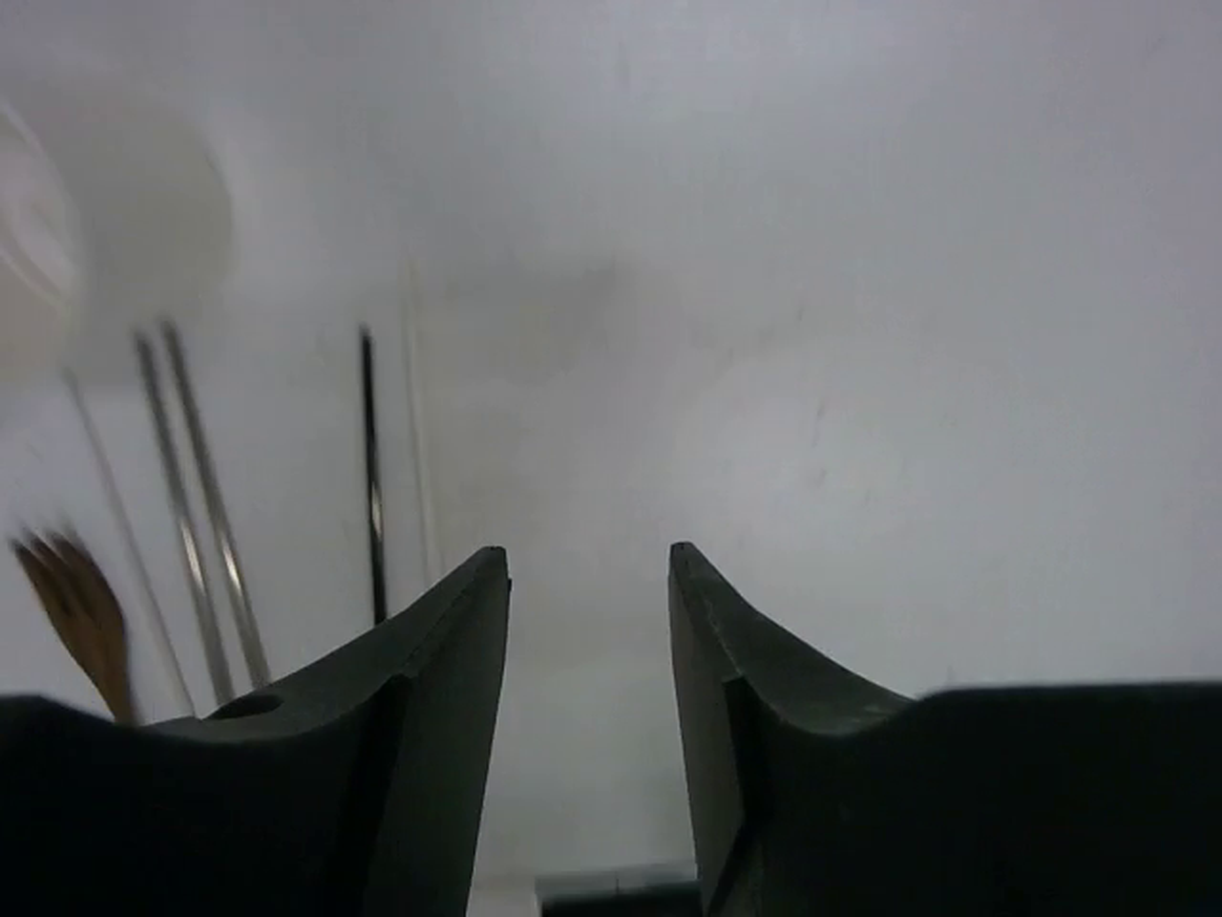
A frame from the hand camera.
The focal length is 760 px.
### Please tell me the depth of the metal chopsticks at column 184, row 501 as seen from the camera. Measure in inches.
10.1

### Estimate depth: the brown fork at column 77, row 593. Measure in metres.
0.264

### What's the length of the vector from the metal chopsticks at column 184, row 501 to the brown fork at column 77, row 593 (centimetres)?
5.4

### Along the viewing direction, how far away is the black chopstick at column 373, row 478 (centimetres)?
26.0

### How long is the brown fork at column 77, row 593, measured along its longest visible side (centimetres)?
7.2

